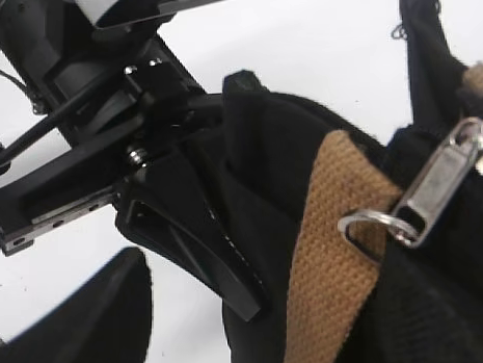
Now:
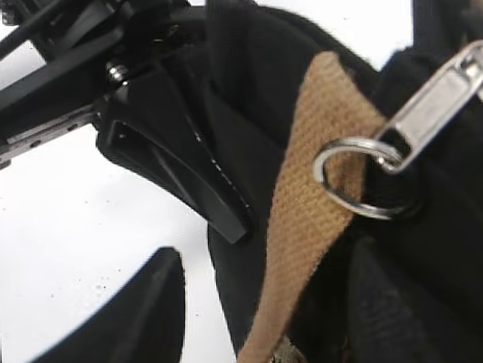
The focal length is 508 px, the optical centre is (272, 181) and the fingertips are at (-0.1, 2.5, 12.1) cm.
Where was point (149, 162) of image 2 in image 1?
[165, 240]
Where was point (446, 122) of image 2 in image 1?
[452, 194]
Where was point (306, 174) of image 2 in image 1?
[324, 242]
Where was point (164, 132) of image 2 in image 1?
[180, 210]
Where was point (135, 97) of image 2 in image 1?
[153, 178]
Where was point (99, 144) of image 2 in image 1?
[118, 223]
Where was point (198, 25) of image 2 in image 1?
[214, 110]
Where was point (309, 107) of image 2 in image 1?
[323, 180]
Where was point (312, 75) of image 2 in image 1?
[325, 151]
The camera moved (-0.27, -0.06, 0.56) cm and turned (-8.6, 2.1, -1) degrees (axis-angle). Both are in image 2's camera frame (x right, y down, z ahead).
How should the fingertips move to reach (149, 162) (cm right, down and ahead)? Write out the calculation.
Same point in image 1: (165, 240)
Lens distortion: small
Without the rotation = (165, 240) rotated by (8.6, -2.1, 1) degrees = (146, 162)
Disparity in x = 146 - 149 = -3 px, too small to triangulate
Depth by eye ≈ 23.0 cm
Right of the camera = (x - centre x) * depth / focal length = (149 - 272) * 23.0 / 508 = -5.6 cm
Down from the camera = (y - centre y) * depth / focal length = (162 - 181) * 23.0 / 508 = -0.9 cm
Offset = (right, down, depth) - fingertips = (-5.6, -0.9, 23.0) - (-0.1, 2.5, 12.1) = (-5.5, -3.4, 10.9) cm
Between the fingers? no
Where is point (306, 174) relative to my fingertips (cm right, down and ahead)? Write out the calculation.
Same point in image 1: (324, 242)
Lens distortion: small
Without the rotation = (324, 242) rotated by (8.6, -2.1, 1) degrees = (305, 166)
Disparity in y = 166 - 174 = -8 px, too small to triangulate
Depth by eye ≈ 14.7 cm
Right of the camera = (x - centre x) * depth / focal length = (306 - 272) * 14.7 / 508 = 1.0 cm
Down from the camera = (y - centre y) * depth / focal length = (174 - 181) * 14.7 / 508 = -0.2 cm
Offset = (right, down, depth) - fingertips = (1.0, -0.2, 14.7) - (-0.1, 2.5, 12.1) = (1.1, -2.7, 2.6) cm
Between the fingers? no
